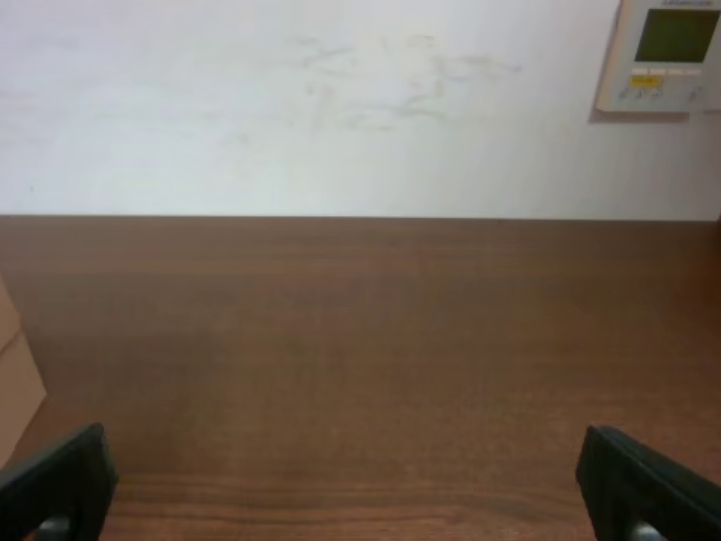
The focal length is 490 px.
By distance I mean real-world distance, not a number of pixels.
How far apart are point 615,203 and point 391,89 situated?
33.6 centimetres

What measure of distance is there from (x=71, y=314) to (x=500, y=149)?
0.501m

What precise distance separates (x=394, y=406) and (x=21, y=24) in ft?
1.799

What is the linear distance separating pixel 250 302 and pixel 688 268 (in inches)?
18.73

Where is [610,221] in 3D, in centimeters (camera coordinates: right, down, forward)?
(33.4, -6.5, 65.6)

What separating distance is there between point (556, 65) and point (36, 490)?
0.618 meters

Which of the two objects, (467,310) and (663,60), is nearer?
(467,310)

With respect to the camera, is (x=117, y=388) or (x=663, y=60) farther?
(x=663, y=60)

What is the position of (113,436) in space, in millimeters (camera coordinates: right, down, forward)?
(-157, 106, 305)

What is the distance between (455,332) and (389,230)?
0.211 metres

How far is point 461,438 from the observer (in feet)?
1.039

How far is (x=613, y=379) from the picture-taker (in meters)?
0.375

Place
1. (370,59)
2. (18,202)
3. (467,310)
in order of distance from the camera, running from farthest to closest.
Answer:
(18,202) > (370,59) > (467,310)

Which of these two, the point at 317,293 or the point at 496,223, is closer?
the point at 317,293

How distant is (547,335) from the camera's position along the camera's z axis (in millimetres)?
420

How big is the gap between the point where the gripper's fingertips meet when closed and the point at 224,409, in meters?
0.259

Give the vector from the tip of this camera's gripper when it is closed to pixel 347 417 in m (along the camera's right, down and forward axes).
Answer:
(-0.006, 0.064, 0.233)

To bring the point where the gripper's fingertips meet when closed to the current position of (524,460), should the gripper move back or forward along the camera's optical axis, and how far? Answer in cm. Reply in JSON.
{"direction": "forward", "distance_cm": 20.9}

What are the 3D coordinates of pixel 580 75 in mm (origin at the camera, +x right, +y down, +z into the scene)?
(255, -225, 565)

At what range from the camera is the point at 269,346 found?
392 millimetres

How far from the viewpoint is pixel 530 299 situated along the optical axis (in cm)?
47.2

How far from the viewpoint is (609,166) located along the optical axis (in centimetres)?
62.2

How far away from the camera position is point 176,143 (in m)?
0.577

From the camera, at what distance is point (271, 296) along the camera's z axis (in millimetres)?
456

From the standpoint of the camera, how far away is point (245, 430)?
0.315 meters

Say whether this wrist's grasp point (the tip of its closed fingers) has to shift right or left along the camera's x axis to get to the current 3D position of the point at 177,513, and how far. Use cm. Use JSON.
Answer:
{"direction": "left", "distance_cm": 9.6}

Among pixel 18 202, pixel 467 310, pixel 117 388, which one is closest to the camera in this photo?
pixel 117 388
